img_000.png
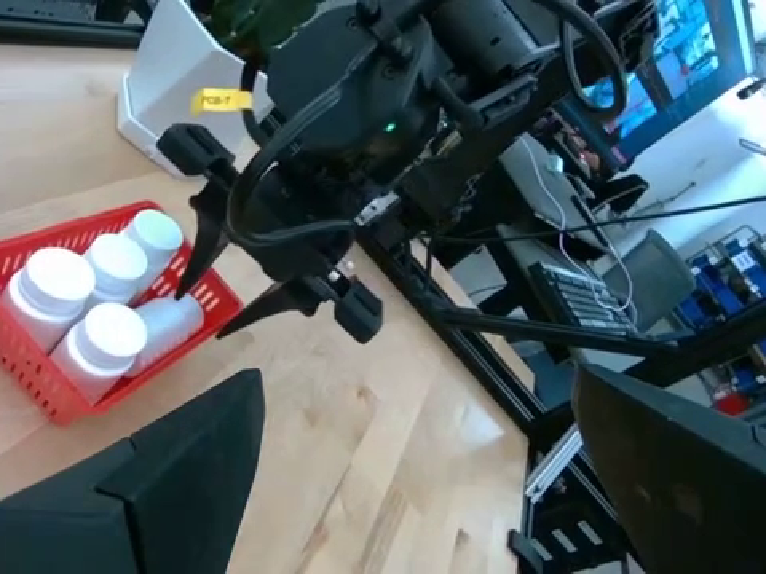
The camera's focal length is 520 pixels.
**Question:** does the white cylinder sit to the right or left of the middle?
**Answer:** Left

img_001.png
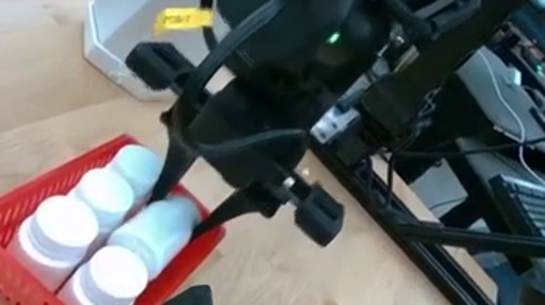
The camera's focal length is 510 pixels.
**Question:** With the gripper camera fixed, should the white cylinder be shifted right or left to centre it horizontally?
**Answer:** Right

